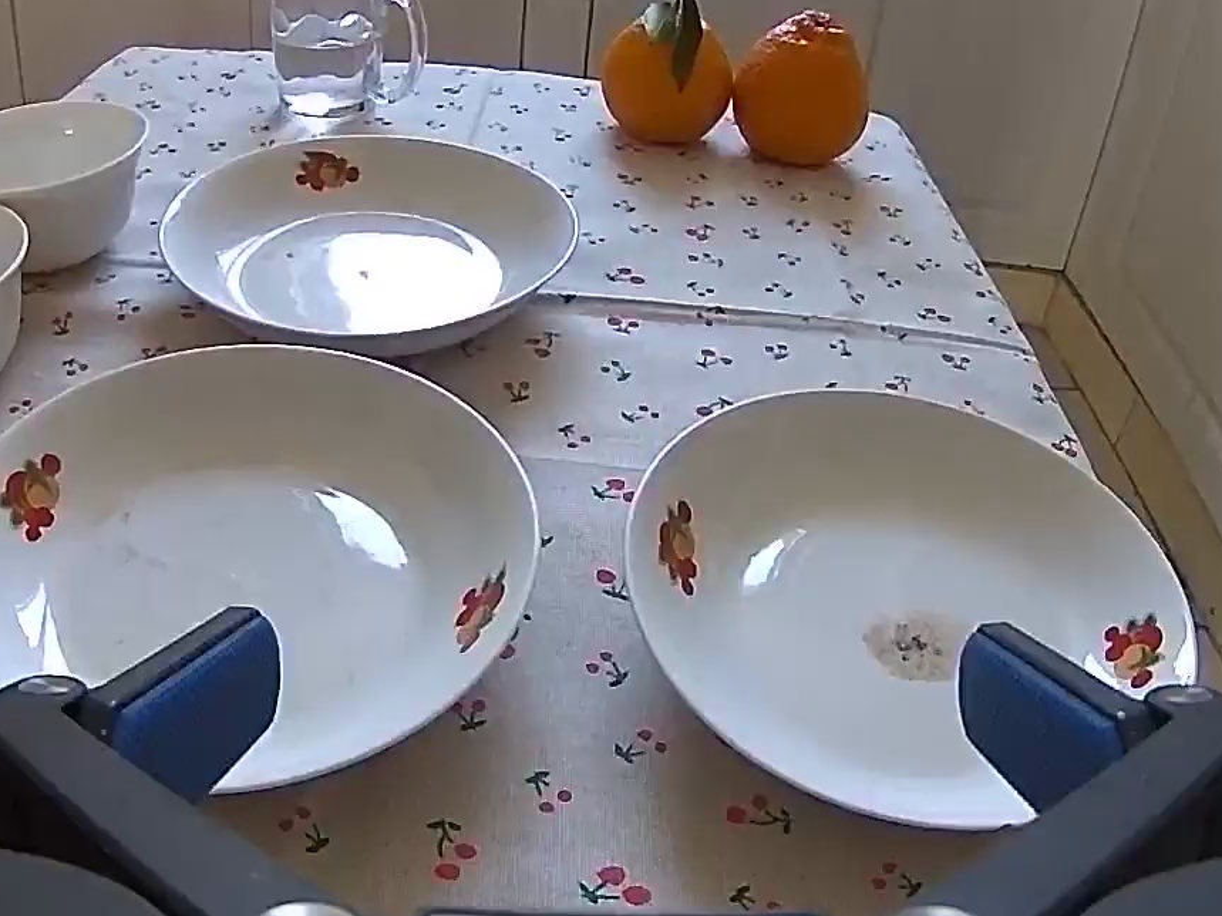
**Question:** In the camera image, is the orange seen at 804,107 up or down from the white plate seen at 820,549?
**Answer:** Up.

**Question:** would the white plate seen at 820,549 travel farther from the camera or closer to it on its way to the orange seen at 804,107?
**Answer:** Farther.

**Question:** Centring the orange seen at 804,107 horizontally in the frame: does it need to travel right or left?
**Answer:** Left.

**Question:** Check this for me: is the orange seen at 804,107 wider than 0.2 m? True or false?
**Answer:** False.

